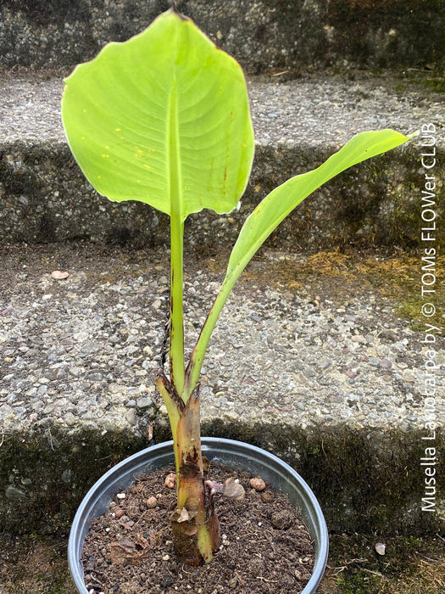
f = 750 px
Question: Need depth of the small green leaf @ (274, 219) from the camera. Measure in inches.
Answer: 17.9 inches

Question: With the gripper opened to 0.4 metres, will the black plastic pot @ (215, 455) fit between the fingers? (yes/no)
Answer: Yes

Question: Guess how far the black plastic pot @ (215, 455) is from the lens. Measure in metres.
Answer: 0.596 metres

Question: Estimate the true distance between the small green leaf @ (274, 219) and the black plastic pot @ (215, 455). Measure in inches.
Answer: 8.9 inches

